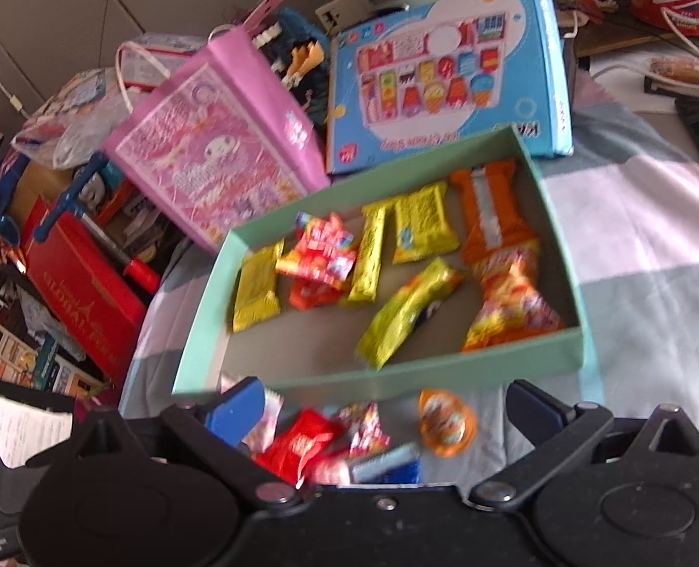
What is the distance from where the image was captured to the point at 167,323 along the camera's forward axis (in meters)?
0.585

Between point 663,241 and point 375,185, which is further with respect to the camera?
point 375,185

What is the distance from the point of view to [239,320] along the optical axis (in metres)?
0.440

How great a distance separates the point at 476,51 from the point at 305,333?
388mm

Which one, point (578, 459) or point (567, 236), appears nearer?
point (578, 459)

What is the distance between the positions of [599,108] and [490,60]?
0.163 metres

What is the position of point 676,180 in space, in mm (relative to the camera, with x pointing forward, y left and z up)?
(247, -309, 103)

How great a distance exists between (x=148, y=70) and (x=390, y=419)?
0.988 m

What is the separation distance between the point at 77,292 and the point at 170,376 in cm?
56.7

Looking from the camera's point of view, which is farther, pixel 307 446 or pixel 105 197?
pixel 105 197

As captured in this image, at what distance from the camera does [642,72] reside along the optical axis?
36.1 cm

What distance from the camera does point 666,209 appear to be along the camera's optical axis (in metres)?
0.247

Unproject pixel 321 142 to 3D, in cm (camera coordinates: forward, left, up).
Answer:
(58.7, 4.8, 23.3)

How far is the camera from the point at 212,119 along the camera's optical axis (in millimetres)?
423

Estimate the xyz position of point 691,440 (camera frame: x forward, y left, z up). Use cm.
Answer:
(5.3, -7.7, -3.6)

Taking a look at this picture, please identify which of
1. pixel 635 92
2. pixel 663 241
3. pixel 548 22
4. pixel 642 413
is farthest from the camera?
pixel 635 92

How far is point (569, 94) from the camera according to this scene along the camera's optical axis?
14.85 inches

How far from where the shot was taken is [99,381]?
1.534m

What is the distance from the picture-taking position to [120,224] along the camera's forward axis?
2.781 feet

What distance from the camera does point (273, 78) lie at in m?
0.480

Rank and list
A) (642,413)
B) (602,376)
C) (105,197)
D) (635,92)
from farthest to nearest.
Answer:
(105,197) → (635,92) → (602,376) → (642,413)

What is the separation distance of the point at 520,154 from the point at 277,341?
0.323 meters

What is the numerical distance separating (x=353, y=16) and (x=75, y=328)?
1.137m
